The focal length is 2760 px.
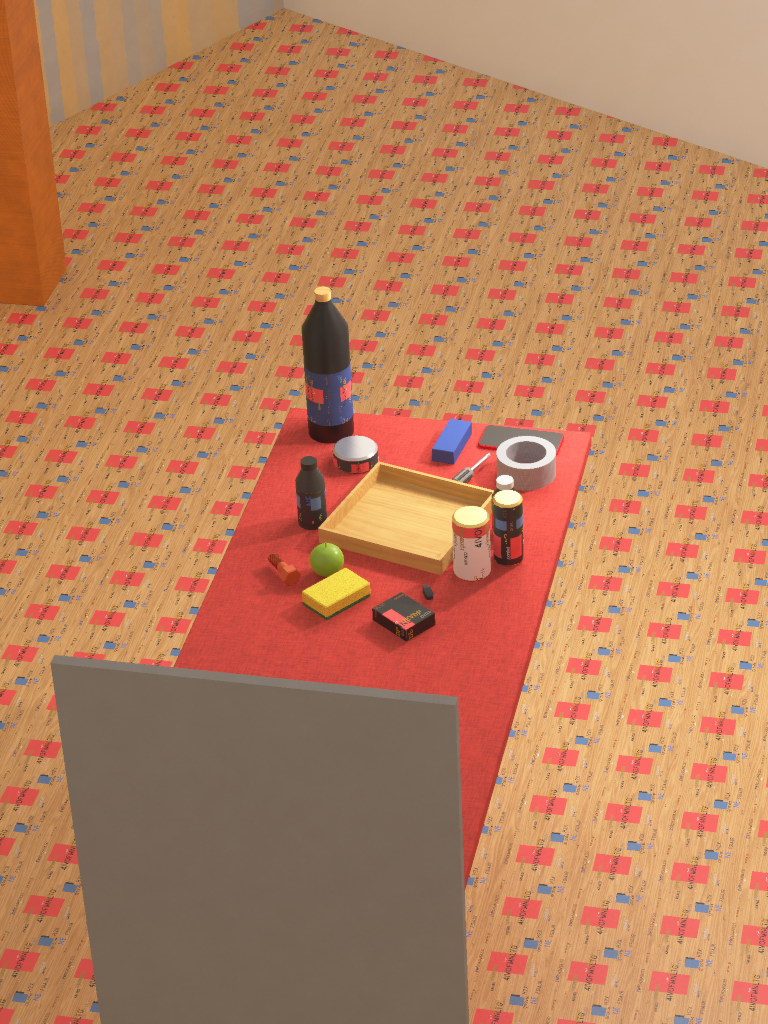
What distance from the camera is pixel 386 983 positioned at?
14.193 ft

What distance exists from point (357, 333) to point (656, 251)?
879 mm

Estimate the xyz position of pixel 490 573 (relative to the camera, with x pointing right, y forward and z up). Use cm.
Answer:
(18.9, 490.4, -10.9)

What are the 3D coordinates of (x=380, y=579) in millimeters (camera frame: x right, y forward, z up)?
(-6, 4903, -120)

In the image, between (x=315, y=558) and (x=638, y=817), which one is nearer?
(x=315, y=558)

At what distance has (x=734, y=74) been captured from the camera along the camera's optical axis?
7.67 metres

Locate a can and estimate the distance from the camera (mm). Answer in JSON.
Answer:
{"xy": [508, 528], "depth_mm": 4867}

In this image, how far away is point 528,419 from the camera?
673.9 centimetres

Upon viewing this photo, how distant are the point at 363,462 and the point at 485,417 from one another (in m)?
1.62

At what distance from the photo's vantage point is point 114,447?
6.71 m

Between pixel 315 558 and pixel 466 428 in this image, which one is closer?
pixel 315 558

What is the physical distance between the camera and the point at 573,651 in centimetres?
597.4

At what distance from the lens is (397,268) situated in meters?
7.38

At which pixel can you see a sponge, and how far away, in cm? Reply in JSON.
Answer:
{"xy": [336, 593], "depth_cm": 482.3}

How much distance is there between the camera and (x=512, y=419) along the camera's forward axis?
674.2cm

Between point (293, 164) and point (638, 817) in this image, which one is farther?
point (293, 164)

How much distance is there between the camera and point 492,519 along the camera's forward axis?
498.0 cm

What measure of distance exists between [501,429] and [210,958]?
1.34 meters

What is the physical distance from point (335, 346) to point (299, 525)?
0.35 meters
